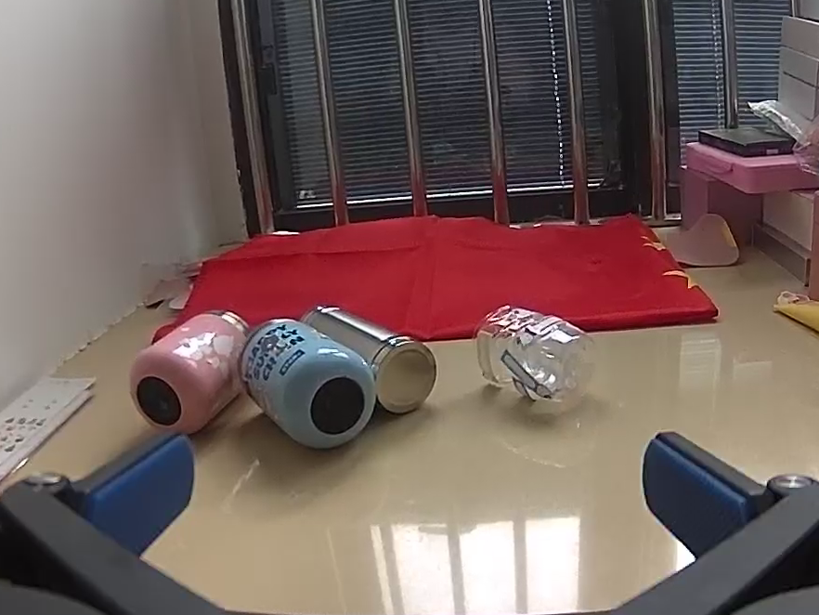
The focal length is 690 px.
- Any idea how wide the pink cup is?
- about 7.8 cm
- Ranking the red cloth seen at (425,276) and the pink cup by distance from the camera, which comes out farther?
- the red cloth
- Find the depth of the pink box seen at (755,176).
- about 81.8 cm
